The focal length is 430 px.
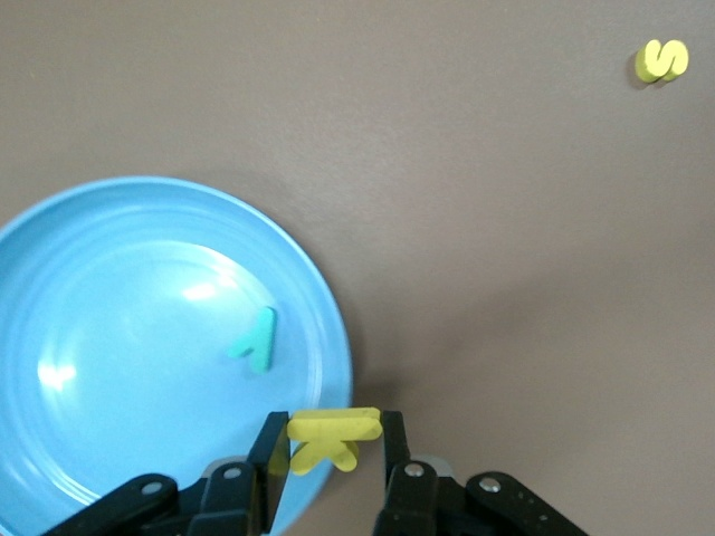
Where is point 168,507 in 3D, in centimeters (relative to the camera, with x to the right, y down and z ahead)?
(-4.8, 5.8, 10.6)

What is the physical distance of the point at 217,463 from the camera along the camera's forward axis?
0.433 ft

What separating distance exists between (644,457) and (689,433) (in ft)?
0.10

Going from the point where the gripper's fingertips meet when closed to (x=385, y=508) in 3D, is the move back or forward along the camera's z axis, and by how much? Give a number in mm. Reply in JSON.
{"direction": "back", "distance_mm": 69}

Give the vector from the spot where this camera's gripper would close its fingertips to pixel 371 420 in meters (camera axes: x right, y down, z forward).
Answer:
(0.014, -0.010, -0.012)

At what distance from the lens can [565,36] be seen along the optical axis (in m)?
0.24

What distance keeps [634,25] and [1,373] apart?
1.261 ft

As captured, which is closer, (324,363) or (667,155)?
(324,363)

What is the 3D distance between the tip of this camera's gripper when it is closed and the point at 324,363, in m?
0.06

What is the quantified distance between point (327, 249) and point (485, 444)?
13.8 cm

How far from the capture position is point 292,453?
17.4 centimetres

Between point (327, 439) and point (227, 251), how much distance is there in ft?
0.37

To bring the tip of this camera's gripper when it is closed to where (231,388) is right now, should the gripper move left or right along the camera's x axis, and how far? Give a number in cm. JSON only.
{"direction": "left", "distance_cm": 5.7}

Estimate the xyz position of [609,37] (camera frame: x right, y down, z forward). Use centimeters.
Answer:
(13.9, -13.2, 23.9)

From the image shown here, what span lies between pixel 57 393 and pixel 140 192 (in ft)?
0.37

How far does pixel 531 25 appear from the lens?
0.779ft

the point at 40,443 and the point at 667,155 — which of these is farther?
the point at 667,155

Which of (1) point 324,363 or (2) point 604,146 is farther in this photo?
(2) point 604,146

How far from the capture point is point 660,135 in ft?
0.79

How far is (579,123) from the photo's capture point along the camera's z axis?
23.9 cm

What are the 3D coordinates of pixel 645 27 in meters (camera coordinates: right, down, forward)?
(0.159, -0.137, 0.240)

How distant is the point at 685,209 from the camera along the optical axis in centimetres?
24.2

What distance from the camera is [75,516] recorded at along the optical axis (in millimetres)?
98

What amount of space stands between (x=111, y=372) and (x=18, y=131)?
137 mm

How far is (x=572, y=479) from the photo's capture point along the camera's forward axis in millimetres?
239
